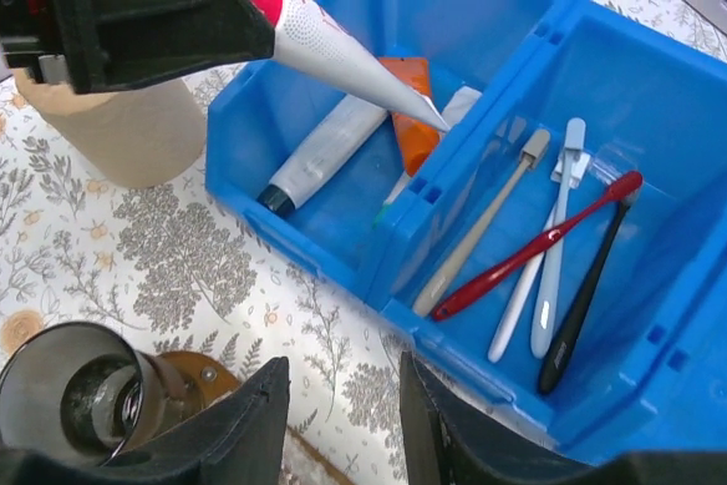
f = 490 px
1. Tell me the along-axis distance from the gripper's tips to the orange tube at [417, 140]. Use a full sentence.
The remaining forward travel before the fingers are even with the orange tube at [417, 140] is 24.0 centimetres.
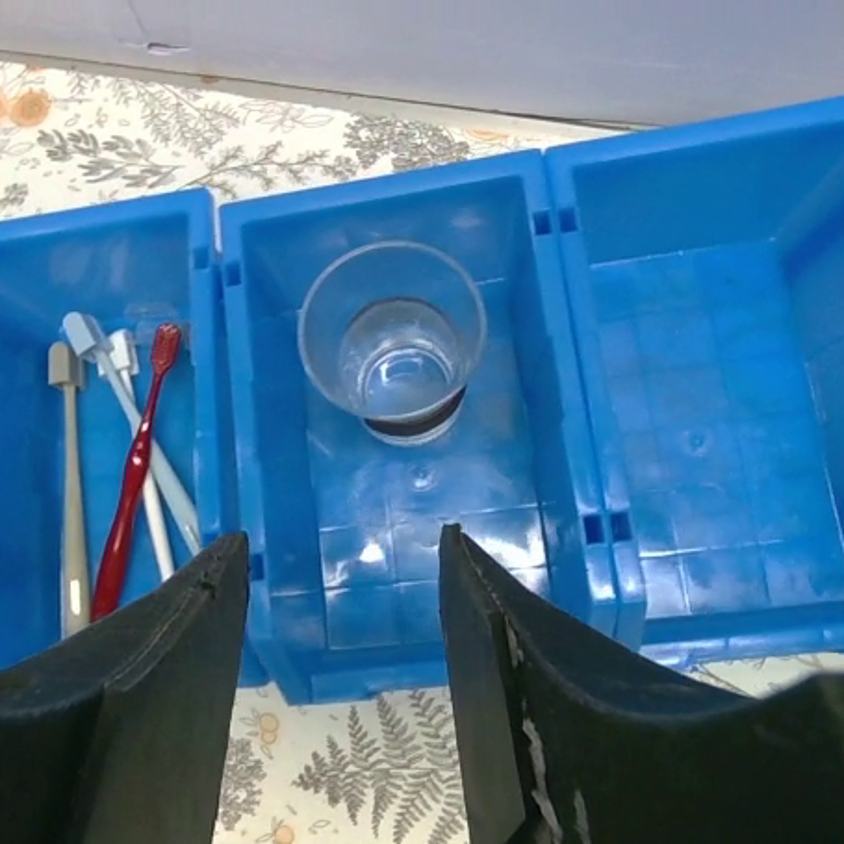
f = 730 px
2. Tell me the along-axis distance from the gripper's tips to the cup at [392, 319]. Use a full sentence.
The remaining forward travel before the fingers are even with the cup at [392, 319] is 21.8 centimetres.
